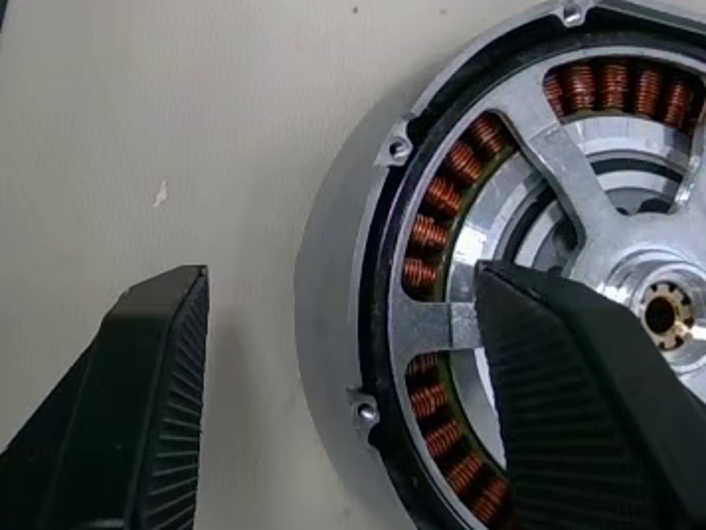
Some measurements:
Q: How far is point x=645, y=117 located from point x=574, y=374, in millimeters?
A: 69 millimeters
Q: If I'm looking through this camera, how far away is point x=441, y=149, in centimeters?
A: 12.1 centimeters
